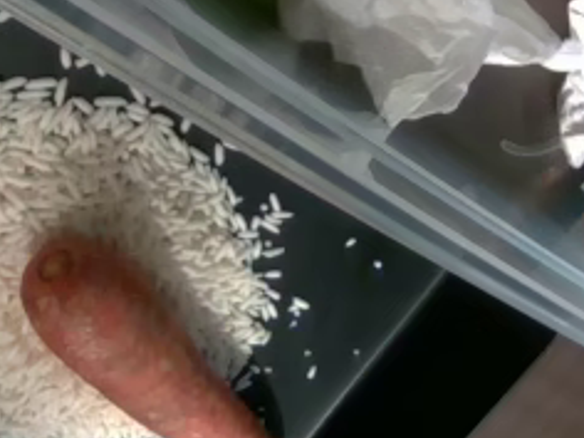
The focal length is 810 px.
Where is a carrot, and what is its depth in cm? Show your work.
Position in the image: (102, 322)
Edge pixels: (121, 406), (189, 338)
Size in pixels = sqrt((189 - 121)**2 + (406 - 338)**2) = 96 px
Actual size ~ 2.3 cm
Depth = focal length * actual size / size in pixels = 810 * 2.3 / 96 = 19.4 cm
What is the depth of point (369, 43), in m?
0.16
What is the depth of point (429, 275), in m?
0.26
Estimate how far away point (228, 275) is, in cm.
22.7
